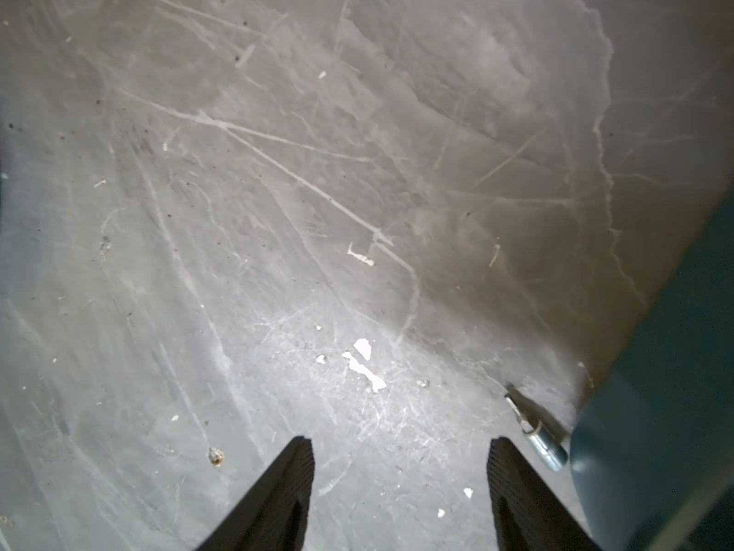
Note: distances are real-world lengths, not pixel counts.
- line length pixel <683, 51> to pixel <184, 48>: 0.19 m.
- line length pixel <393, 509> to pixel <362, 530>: 0.02 m.
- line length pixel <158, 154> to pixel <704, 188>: 0.23 m.
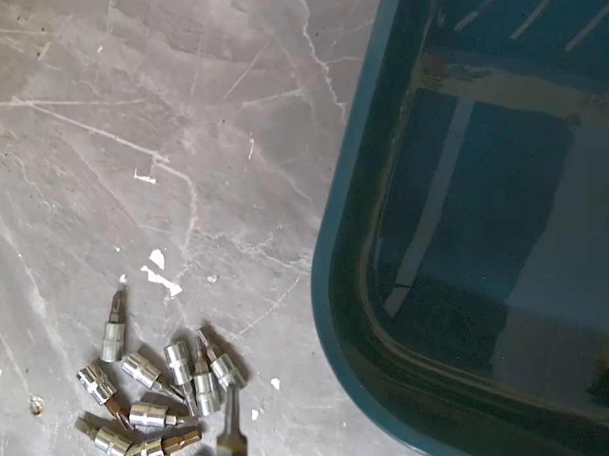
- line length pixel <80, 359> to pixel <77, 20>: 0.17 m.
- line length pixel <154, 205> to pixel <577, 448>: 0.20 m.
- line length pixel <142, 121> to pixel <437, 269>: 0.16 m.
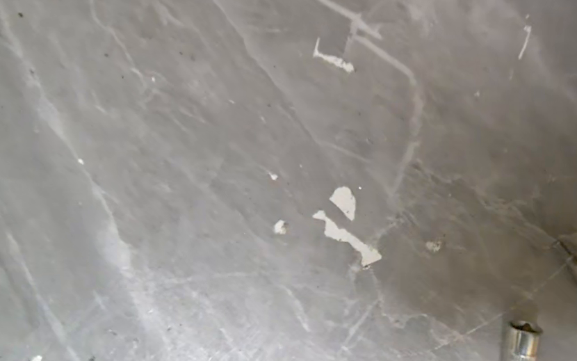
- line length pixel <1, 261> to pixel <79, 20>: 0.07 m.
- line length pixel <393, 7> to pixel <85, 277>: 0.12 m.
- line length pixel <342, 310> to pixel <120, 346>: 0.07 m.
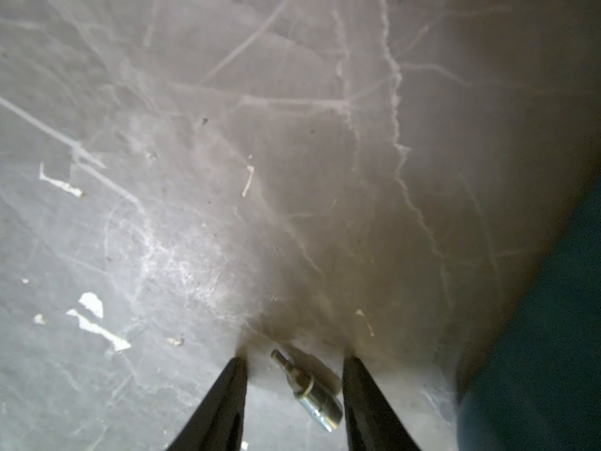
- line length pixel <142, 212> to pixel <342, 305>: 0.07 m.
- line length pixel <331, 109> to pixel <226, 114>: 0.03 m.
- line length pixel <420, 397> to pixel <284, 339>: 0.06 m.
